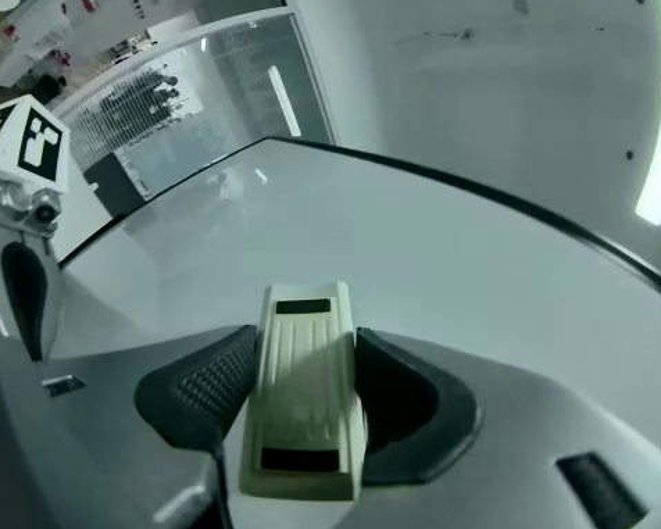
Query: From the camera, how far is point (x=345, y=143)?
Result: 151.2cm
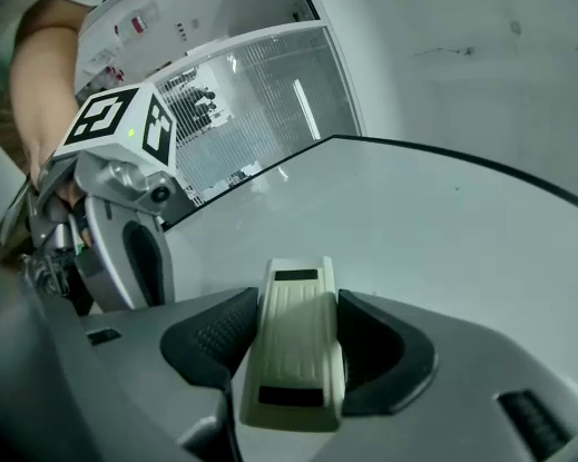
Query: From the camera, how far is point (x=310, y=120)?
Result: 103.0cm
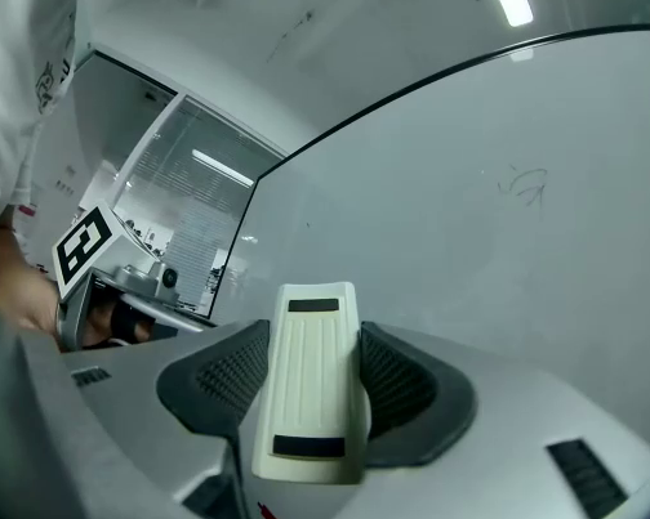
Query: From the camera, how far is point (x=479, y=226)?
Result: 15.7cm
